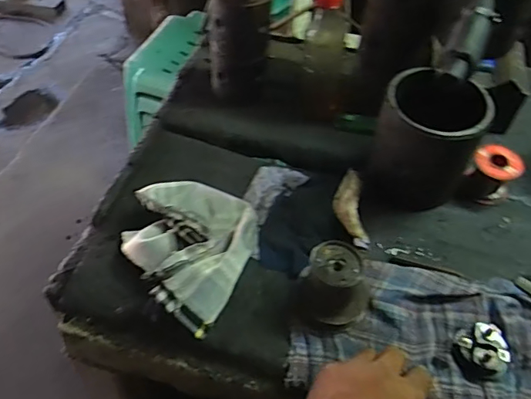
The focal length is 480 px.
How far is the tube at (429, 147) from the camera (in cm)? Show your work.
Edge pixels: (448, 77), (404, 209)
Real size ~ 16.0 cm
Apparent size = sqrt((448 - 404)**2 + (209 - 77)**2) = 139 px
Distance from the camera = focal length * real size / apparent size = 480 * 16.0 / 139 = 55.3 cm
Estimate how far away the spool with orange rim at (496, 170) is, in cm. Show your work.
Edge pixels: (506, 147), (480, 204)
Real size ~ 7.6 cm
Apparent size = sqrt((506 - 480)**2 + (204 - 147)**2) = 63 px
Distance from the camera = focal length * real size / apparent size = 480 * 7.6 / 63 = 57.9 cm
